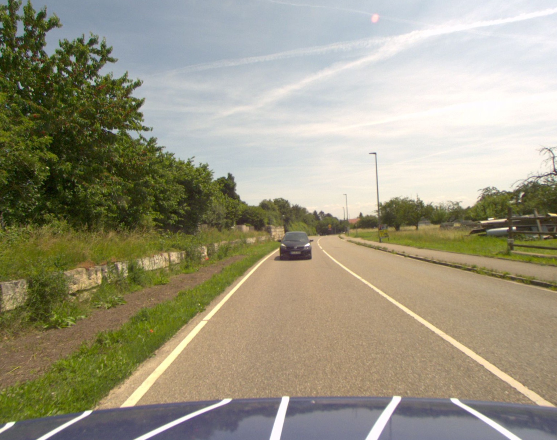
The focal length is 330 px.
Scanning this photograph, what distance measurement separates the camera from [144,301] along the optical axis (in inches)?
338

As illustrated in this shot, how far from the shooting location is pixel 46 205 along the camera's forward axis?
34.1ft

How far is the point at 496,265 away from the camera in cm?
1110

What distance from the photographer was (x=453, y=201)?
74.8m

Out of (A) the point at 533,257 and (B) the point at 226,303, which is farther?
(A) the point at 533,257

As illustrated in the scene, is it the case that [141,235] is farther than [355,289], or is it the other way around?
[141,235]

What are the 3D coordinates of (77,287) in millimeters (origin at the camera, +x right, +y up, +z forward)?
(-4437, -1504, 7391)

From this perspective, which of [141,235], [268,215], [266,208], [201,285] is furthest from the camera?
[266,208]

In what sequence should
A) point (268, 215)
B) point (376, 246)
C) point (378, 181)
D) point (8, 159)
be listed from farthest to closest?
point (268, 215) > point (378, 181) > point (376, 246) > point (8, 159)

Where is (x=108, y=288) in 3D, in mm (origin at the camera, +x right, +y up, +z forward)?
(-4370, -1767, 8554)

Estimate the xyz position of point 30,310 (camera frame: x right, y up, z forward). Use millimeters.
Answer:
(-4415, -1629, 5941)

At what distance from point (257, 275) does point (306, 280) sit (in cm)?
233

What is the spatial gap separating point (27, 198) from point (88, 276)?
11.8 ft

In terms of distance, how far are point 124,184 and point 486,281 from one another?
1420cm

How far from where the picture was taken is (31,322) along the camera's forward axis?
19.5 ft

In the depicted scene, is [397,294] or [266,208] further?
[266,208]

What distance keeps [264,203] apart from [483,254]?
153ft

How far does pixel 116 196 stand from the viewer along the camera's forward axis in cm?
1164

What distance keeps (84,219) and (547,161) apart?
3208 centimetres

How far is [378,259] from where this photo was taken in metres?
16.7

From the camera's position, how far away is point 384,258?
17056mm

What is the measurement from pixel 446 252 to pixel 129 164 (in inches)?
607

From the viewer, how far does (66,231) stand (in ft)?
32.4
